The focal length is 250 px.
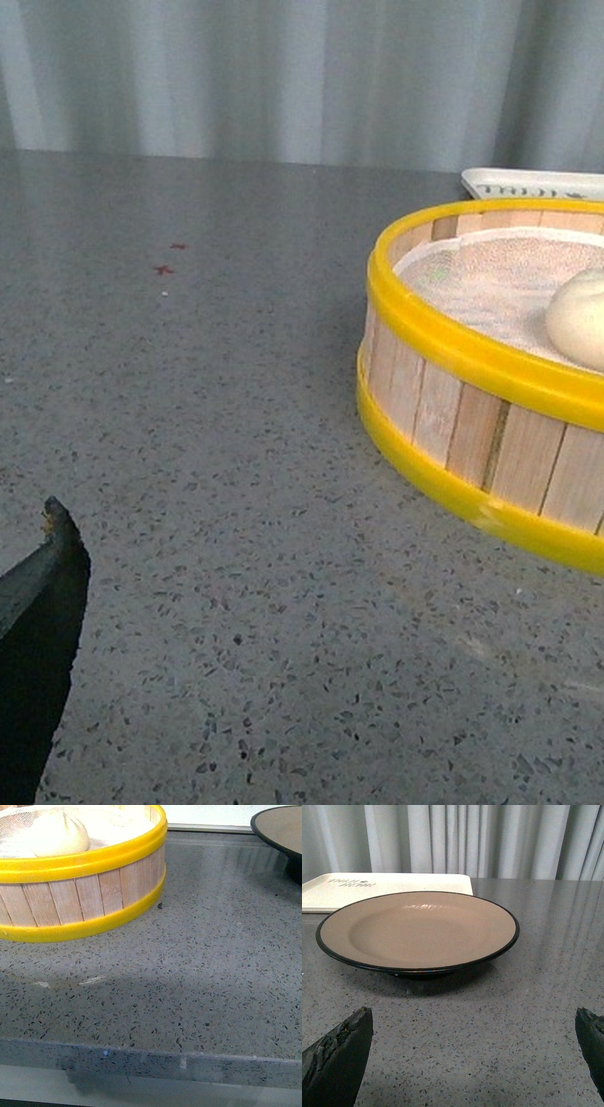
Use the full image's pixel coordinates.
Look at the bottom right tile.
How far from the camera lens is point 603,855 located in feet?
2.056

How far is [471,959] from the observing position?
0.706 feet

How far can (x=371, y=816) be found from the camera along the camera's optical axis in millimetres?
619

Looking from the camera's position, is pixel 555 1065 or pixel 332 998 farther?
pixel 332 998

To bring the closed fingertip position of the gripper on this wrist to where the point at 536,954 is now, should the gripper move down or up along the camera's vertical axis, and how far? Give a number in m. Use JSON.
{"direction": "up", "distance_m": 0.026}

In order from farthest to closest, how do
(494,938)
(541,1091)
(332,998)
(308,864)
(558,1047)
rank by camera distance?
(308,864) → (494,938) → (332,998) → (558,1047) → (541,1091)

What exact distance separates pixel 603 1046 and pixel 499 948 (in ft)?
0.519

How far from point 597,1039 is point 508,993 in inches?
6.36

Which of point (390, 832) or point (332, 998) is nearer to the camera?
point (332, 998)

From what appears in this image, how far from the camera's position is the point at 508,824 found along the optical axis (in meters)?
0.623

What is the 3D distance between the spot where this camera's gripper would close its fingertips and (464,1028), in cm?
11.1

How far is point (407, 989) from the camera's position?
249mm

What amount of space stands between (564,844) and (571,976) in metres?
0.515

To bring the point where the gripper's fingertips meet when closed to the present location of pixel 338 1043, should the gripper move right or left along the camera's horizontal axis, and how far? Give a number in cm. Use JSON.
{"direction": "left", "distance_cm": 4.1}

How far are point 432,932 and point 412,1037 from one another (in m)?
0.159

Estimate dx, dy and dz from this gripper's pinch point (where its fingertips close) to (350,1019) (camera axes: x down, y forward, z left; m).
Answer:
(-0.001, -0.013, 0.042)

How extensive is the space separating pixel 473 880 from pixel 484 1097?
1.886ft

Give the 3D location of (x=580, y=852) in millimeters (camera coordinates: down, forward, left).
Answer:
(-262, 637, -322)

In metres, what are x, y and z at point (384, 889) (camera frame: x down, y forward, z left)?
(-0.149, 0.562, 0.154)

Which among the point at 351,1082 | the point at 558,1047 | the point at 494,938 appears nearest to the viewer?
the point at 351,1082

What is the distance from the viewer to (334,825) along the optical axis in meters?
0.637

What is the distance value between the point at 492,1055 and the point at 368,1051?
0.113 meters

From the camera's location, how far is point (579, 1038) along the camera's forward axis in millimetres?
98

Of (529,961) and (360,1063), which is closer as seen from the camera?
(360,1063)

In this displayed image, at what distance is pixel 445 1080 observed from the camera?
0.164m

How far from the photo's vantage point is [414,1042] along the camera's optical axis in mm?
191

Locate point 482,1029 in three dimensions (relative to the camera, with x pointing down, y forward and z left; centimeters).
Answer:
(6.0, 20.5, -2.4)
